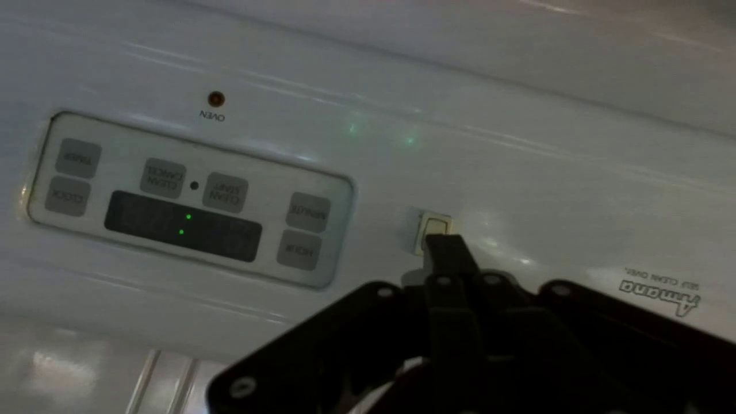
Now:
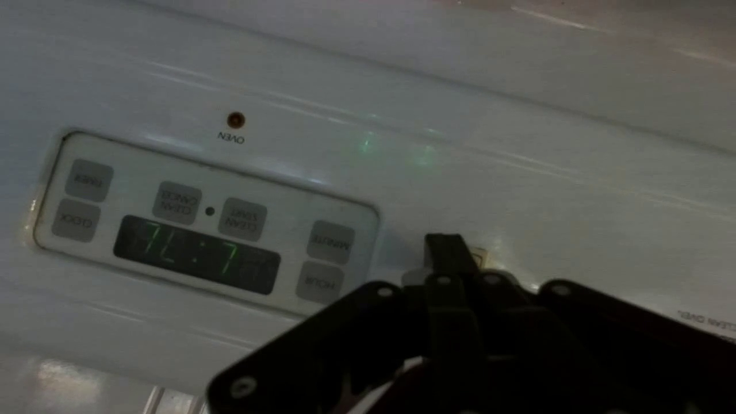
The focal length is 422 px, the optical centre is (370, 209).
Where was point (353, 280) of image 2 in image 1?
[330, 247]
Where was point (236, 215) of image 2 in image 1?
[219, 188]
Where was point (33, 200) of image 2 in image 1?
[26, 177]
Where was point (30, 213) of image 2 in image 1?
[23, 190]
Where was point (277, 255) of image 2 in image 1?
[258, 225]
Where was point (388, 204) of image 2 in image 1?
[361, 176]
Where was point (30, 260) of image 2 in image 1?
[25, 234]
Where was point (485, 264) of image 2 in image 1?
[451, 230]
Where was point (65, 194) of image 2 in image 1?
[55, 171]
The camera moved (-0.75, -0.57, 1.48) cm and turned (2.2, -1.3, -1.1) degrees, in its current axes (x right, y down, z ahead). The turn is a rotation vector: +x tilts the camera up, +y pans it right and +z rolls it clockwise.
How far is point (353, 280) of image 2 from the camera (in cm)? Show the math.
In image 1: (330, 247)
Lens distortion: small
Corrected for the turn = (330, 247) rotated by (-2.2, 1.3, 1.1) degrees = (339, 263)
Shift in y = 263 − 280 = -17 px
Pixels from centre = 263 − 209 = 54 px
Depth = (focal length × move down − pixels from centre × move ahead) ÷ shift = (422 × (-0.57) − 54 × 1.48) ÷ (-17) = (-240.54 − 79.92) ÷ (-17) = -320.46 ÷ (-17) = 18.9 cm
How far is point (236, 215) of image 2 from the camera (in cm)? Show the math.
In image 1: (219, 188)
Lens distortion: small
Corrected for the turn = (219, 188) rotated by (-2.2, 1.3, 1.1) degrees = (230, 202)
Shift in y = 202 − 215 = -13 px
Pixels from centre = 202 − 209 = -7 px
Depth = (focal length × move down − pixels from centre × move ahead) ÷ shift = (422 × (-0.57) − (-7) × 1.48) ÷ (-13) = (-240.54 − (-10.36)) ÷ (-13) = -230.18 ÷ (-13) = 17.7 cm
